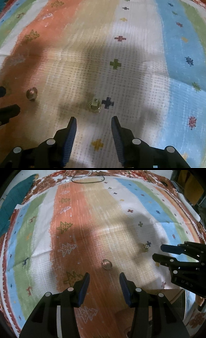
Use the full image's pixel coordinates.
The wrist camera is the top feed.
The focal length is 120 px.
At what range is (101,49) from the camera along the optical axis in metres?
0.181

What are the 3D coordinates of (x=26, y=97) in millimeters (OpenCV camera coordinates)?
(-125, 20, 157)

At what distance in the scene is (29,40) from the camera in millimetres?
203

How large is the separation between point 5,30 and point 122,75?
14.81 inches

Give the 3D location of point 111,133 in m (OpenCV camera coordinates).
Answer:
(0.011, 0.063, 0.138)

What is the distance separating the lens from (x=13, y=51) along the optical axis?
19.3 cm

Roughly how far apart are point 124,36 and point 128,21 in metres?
0.048

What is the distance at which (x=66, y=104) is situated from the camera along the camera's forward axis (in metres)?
0.153

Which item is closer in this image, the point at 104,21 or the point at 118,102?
the point at 118,102

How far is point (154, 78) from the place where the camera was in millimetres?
158

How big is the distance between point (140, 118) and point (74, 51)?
0.145 m

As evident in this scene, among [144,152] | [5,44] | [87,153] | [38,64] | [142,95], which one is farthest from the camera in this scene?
[5,44]

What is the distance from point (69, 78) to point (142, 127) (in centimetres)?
12.4

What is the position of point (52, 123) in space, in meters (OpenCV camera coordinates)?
(-0.070, 0.054, 0.144)

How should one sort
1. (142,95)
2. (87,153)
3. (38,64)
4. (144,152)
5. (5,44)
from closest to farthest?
(144,152)
(87,153)
(142,95)
(38,64)
(5,44)

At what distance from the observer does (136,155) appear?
66 mm

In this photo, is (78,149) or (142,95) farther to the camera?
(142,95)

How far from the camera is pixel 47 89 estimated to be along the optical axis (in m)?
0.162

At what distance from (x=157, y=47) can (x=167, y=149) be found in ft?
0.559

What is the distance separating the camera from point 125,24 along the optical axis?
0.679ft

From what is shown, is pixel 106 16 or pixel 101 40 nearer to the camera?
pixel 101 40

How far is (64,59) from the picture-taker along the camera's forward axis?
179 mm

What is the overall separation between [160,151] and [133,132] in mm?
68
